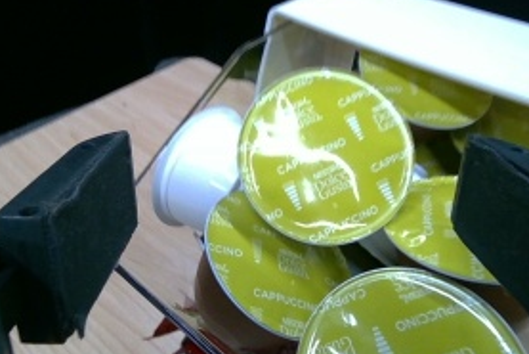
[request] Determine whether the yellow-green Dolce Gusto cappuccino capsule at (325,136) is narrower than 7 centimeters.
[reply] Yes
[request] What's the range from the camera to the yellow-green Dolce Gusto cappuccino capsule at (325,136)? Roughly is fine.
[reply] 12 centimeters
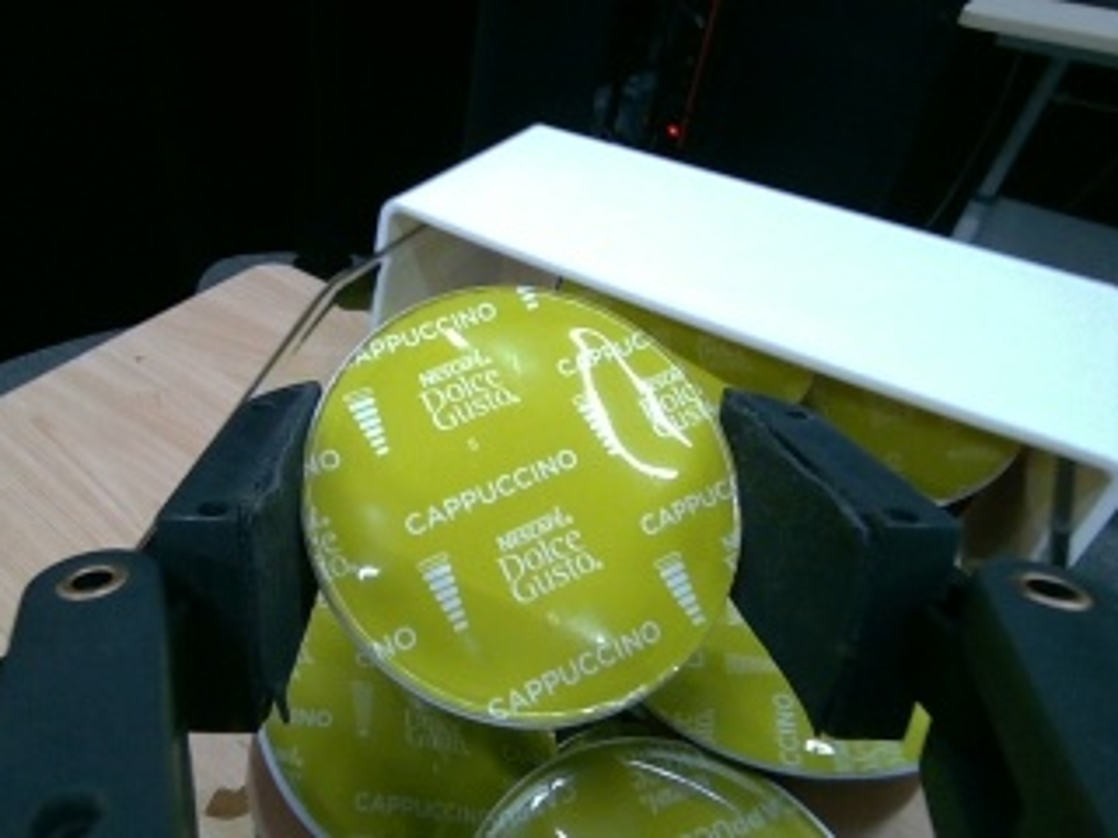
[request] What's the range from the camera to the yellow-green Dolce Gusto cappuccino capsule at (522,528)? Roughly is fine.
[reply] 8 centimeters
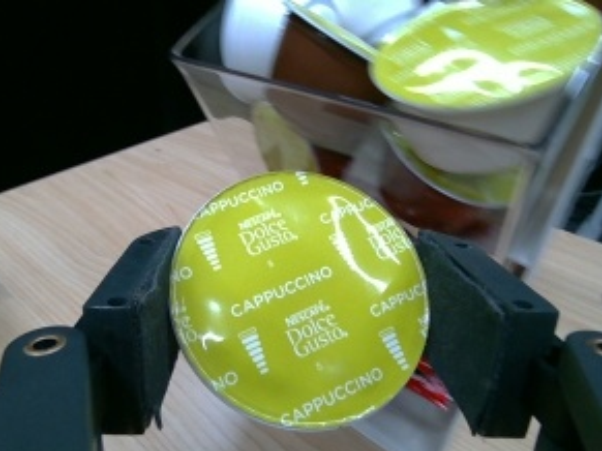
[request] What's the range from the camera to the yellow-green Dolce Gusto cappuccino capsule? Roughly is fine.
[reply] 8 centimeters
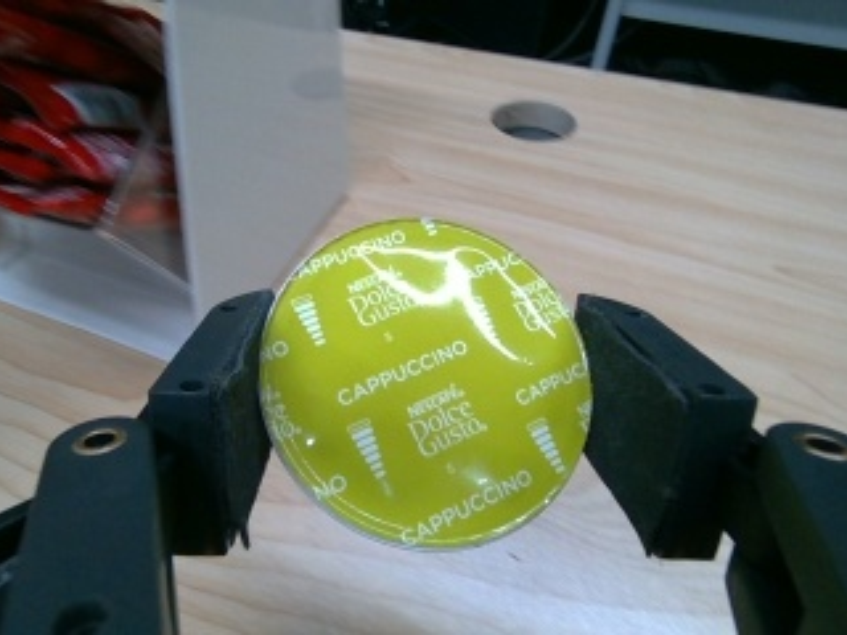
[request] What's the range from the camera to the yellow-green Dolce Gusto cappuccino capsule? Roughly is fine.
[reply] 8 centimeters
